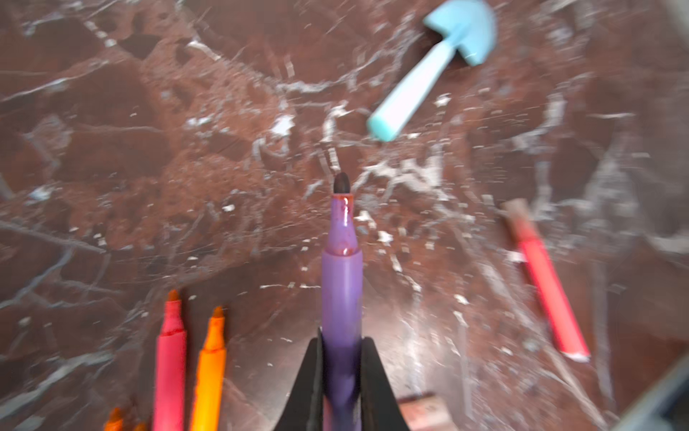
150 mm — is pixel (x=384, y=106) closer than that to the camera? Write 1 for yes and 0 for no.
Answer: 0
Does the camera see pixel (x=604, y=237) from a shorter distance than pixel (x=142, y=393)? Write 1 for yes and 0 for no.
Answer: 0
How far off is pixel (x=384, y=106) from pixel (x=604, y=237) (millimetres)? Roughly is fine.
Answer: 254 mm
